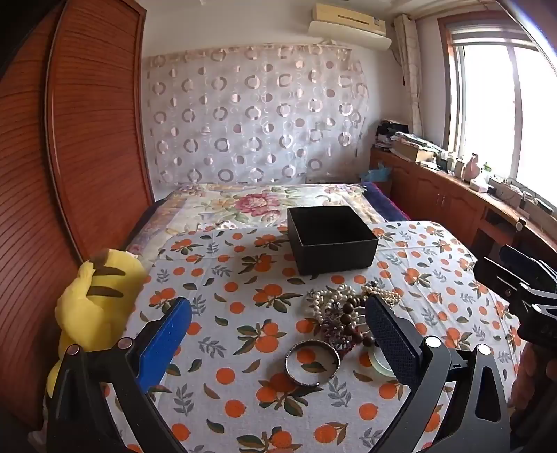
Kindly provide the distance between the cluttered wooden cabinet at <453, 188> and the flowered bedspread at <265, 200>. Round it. 1.3 metres
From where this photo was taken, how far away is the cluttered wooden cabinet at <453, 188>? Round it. 1.1 metres
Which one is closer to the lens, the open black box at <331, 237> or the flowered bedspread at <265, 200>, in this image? the open black box
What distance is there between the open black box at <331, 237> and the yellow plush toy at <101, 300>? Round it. 0.5 metres
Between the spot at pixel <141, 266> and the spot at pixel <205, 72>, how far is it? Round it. 2.0 metres
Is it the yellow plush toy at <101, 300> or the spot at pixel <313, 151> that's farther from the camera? the spot at pixel <313, 151>
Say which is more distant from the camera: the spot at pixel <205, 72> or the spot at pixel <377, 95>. the spot at pixel <377, 95>
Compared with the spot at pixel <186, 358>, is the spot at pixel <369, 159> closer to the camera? nope
